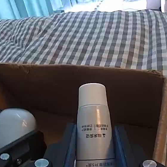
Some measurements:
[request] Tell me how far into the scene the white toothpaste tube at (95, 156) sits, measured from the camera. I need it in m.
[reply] 0.10 m
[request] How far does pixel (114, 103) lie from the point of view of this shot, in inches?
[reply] 7 in
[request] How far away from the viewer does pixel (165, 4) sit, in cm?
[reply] 151 cm
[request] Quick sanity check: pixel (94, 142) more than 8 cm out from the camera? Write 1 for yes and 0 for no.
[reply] 1
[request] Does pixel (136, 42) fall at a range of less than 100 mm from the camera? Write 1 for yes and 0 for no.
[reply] 0
